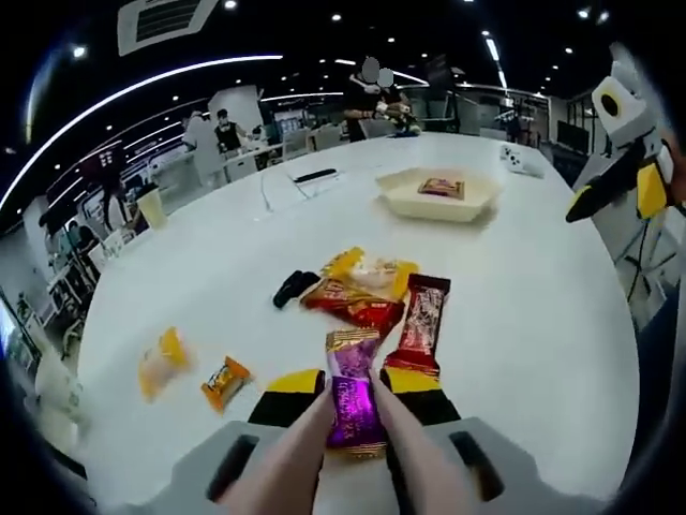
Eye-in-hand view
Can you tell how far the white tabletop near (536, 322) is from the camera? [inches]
about 5.4 inches
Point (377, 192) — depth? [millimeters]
about 417 millimeters
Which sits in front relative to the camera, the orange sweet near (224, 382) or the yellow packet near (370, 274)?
the orange sweet
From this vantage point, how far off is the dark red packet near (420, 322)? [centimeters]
about 15.1 centimeters
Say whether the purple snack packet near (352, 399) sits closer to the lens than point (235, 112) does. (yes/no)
yes
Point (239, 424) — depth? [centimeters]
about 5.7 centimeters
